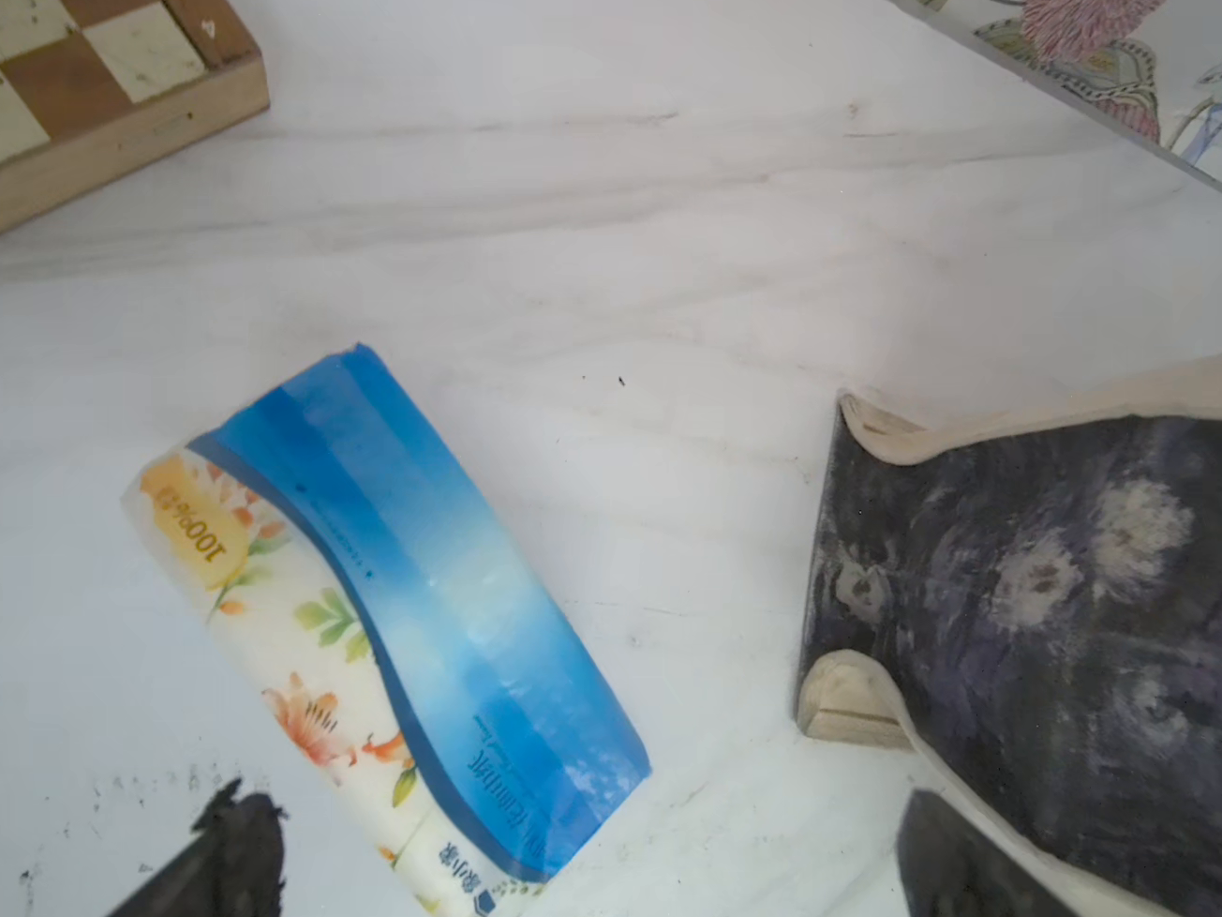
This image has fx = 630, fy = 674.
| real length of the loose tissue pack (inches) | 5 |
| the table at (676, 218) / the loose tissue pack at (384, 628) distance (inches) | 9 |
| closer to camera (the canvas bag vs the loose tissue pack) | loose tissue pack |
